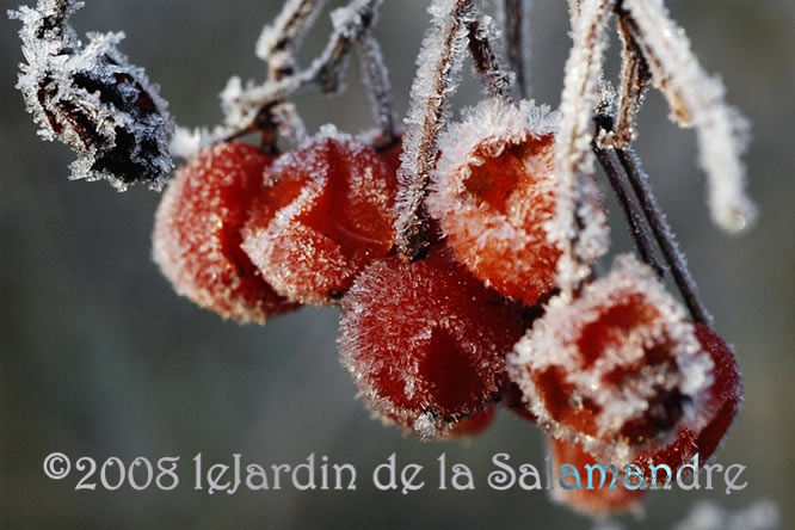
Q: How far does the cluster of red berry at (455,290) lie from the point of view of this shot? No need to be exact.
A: 2 inches
